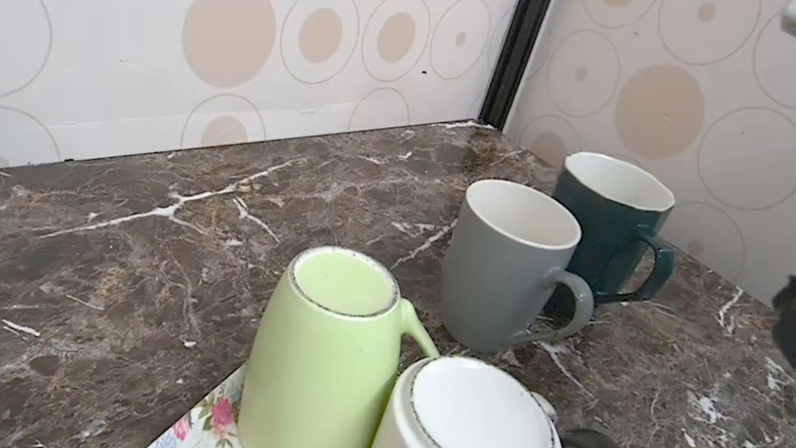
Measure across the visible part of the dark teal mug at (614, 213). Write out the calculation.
True span ~ 11.2 cm
Edges: (614, 157), (614, 302)
Span in the image = 302 - 157 = 145 px
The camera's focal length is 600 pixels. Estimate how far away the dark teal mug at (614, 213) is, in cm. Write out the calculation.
Distance from the camera = focal length * true span / span in the image = 600 * 11.2 / 145 = 46.3 cm
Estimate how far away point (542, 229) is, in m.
0.44
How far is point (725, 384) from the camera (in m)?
0.48
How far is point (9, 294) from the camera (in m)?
0.40
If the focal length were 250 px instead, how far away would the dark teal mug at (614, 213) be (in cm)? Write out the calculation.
Distance from the camera = focal length * true span / span in the image = 250 * 11.2 / 145 = 19.3 cm
